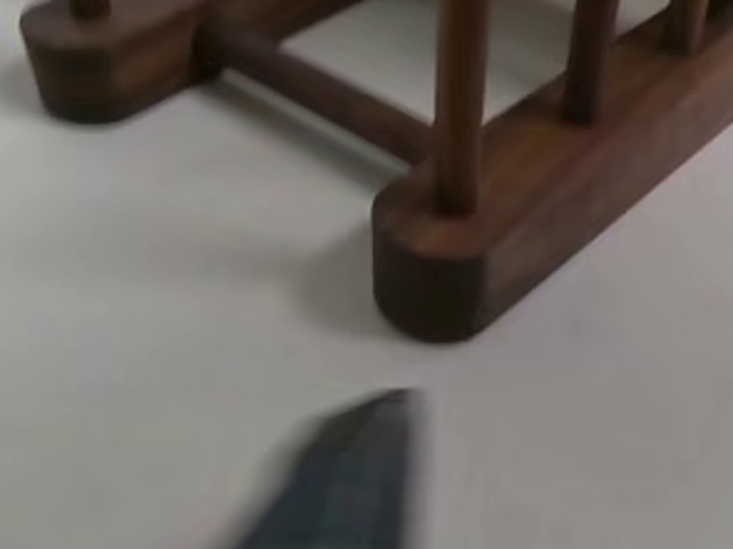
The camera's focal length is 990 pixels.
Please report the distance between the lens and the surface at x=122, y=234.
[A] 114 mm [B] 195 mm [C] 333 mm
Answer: B
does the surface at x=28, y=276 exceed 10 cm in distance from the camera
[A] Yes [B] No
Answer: A
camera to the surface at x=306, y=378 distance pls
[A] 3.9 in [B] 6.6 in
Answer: B
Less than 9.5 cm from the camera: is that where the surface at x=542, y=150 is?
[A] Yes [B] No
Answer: B
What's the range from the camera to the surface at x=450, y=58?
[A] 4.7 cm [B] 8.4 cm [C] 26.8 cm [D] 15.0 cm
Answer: D
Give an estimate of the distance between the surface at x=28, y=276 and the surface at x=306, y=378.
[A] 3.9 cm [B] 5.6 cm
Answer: B
